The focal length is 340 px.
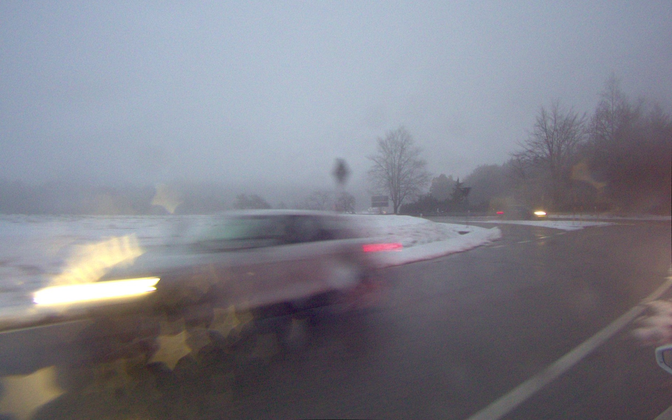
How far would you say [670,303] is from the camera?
5426mm

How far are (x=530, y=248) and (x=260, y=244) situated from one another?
462 inches

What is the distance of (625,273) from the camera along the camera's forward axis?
7.80 metres

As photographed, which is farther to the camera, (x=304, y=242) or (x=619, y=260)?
(x=619, y=260)

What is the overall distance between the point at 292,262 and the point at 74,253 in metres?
6.32

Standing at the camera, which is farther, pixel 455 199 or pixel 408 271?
pixel 455 199

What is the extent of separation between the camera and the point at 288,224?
4443mm

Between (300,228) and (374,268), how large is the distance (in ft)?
4.52

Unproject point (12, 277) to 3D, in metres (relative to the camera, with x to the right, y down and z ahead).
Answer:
(-6.31, 1.21, 6.68)

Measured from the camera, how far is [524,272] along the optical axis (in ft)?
26.8

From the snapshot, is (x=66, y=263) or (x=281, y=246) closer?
(x=281, y=246)

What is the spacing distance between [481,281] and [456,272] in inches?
36.4

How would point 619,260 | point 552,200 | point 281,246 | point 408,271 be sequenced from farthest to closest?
point 552,200
point 619,260
point 408,271
point 281,246

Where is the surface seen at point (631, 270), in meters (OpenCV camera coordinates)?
(7.03, 1.34, 8.28)

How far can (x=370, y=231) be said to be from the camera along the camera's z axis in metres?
5.27

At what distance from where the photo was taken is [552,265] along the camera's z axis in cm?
898

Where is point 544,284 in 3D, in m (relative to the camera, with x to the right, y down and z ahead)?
(4.14, 1.38, 6.92)

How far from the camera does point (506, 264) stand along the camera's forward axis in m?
9.41

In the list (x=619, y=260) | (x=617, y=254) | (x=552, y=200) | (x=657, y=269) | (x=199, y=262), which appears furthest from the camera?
(x=552, y=200)

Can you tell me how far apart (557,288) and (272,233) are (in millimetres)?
5561

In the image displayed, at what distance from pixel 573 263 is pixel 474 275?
3.85m

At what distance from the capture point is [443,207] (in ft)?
244

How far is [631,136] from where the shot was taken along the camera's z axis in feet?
3.96
